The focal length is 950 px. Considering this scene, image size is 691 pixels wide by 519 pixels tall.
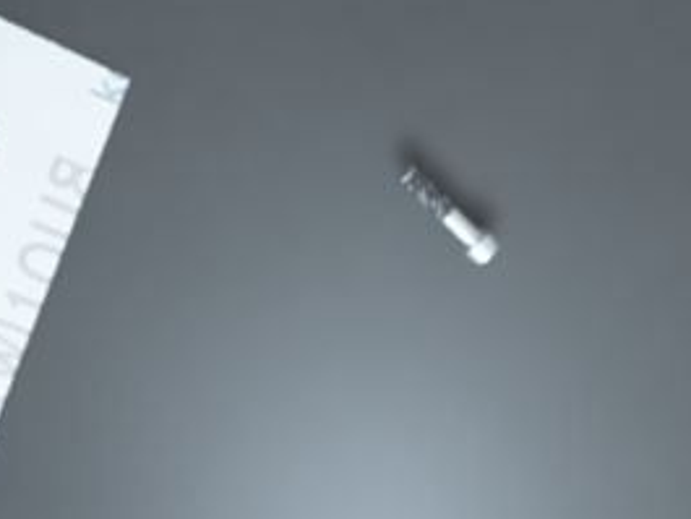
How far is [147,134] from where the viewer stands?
6.96 inches

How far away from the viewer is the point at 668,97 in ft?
0.584

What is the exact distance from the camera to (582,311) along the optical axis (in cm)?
19.6

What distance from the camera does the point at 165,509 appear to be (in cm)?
21.4

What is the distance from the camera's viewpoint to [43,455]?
20.6cm

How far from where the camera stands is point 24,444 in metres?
0.204

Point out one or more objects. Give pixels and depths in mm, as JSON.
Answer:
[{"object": "bolt", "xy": [449, 215], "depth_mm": 180}]

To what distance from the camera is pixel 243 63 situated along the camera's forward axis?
0.172 metres

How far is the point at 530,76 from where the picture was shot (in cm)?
17.5
